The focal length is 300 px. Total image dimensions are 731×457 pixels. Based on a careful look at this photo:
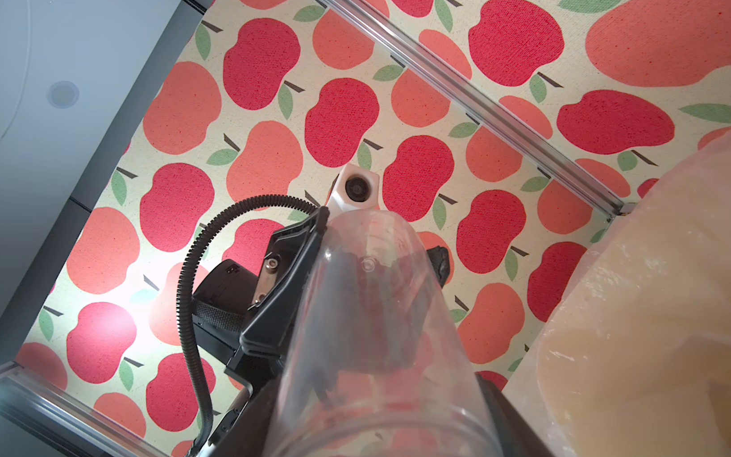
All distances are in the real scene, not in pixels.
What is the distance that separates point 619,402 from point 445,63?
597mm

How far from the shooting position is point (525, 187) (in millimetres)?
660

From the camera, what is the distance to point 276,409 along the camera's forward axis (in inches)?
3.14

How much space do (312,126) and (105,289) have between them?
57.5 cm

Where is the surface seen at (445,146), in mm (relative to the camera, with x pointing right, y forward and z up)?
(178, 654, 170)

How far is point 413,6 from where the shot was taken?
529mm

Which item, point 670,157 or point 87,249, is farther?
point 87,249

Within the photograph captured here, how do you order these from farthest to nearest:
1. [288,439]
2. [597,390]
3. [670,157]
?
1. [670,157]
2. [597,390]
3. [288,439]

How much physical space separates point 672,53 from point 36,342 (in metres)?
1.247

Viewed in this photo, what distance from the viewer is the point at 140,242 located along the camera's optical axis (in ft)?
2.225

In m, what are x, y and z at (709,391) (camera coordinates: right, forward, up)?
(0.236, 0.196, -0.105)

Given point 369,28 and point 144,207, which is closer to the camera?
point 369,28

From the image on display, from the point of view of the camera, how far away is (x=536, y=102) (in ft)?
1.757

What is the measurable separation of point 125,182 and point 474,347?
2.779 ft

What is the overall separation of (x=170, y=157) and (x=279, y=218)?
0.846 feet

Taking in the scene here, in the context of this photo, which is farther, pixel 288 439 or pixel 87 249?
pixel 87 249

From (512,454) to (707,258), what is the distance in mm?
259

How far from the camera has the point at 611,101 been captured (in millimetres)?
433

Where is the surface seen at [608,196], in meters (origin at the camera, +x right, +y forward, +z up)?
(0.526, 0.627, 0.064)

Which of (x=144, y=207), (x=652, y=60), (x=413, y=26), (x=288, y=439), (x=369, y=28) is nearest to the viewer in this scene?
(x=288, y=439)

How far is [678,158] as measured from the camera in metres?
0.444

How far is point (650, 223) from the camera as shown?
8.39 inches

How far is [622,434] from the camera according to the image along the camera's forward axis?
16.3cm
